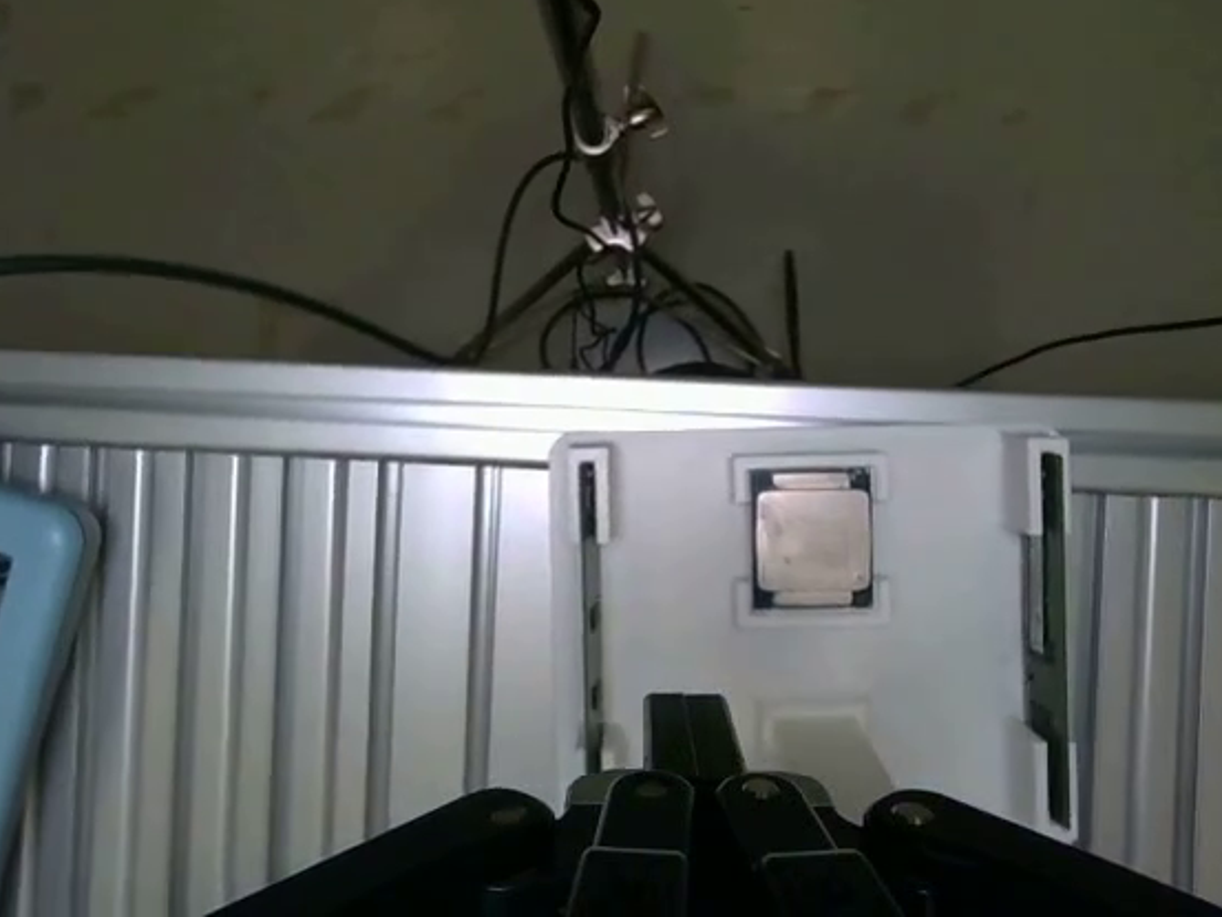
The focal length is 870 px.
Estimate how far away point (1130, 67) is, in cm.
122.6
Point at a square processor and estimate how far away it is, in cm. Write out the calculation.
Location: (809, 513)
Opposite edges: (811, 472), (813, 607)
Size in the image = √((813 − 811)² + (607 − 472)²) = 135 px
Real size ≈ 5.0 cm
Distance = focal length × real size / size in the image = 870 × 5.0 / 135 = 32.2 cm
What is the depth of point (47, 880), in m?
0.348
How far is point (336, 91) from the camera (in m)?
1.248
